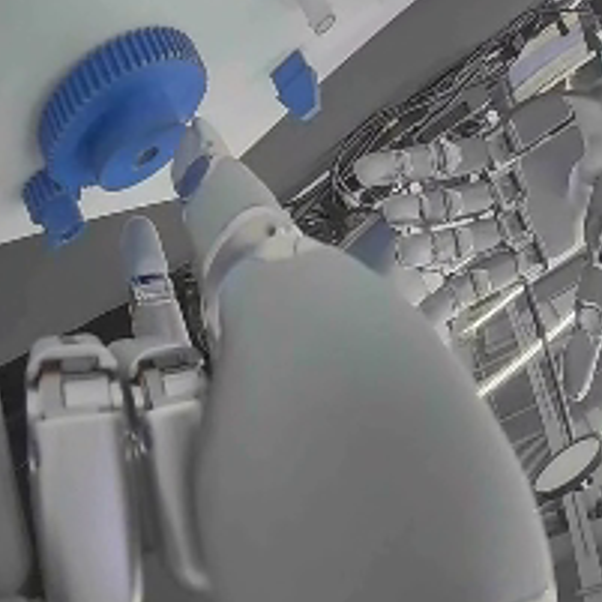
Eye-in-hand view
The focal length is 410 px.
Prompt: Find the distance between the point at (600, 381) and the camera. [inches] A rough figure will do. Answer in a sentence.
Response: In this image, the depth of the point at (600, 381) is roughly 144 inches.

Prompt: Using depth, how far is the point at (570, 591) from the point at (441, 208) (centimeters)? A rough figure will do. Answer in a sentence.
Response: The straight-line distance between the point at (570, 591) and the point at (441, 208) is 331 centimeters.

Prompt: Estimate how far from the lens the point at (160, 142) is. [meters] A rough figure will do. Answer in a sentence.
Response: In this image, the depth of the point at (160, 142) is roughly 0.13 meters.

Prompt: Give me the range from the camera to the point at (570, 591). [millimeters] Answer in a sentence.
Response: The point at (570, 591) is at a depth of 2321 millimeters.

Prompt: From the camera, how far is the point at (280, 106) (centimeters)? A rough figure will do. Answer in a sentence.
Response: The z-distance from the camera to the point at (280, 106) is 24 centimeters.

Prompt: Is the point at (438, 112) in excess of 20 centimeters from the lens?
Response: yes

